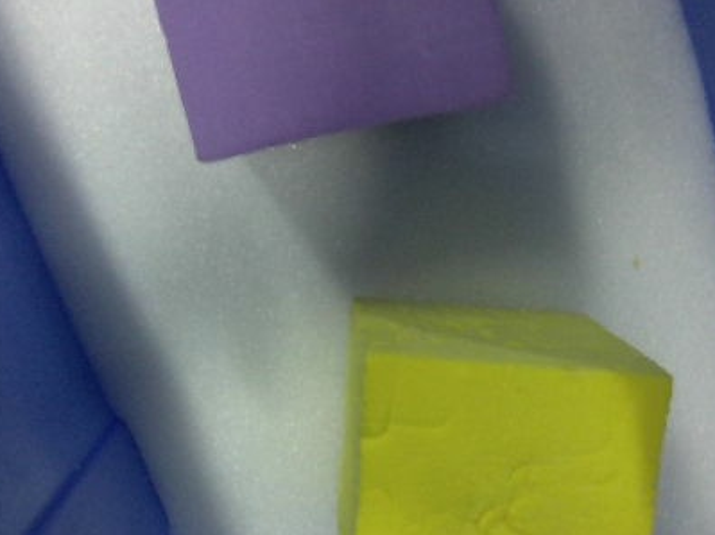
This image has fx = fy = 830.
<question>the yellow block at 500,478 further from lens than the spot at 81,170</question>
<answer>Nope</answer>
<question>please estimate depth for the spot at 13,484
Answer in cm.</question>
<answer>Roughly 16.0 centimeters</answer>
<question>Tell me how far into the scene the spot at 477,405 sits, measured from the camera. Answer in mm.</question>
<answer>Roughly 156 millimeters</answer>
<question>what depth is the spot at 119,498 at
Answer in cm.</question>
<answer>Roughly 19.5 centimeters</answer>
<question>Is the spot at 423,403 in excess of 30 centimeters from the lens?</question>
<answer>Nope</answer>
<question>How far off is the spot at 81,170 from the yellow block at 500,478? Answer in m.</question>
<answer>Roughly 0.122 meters</answer>
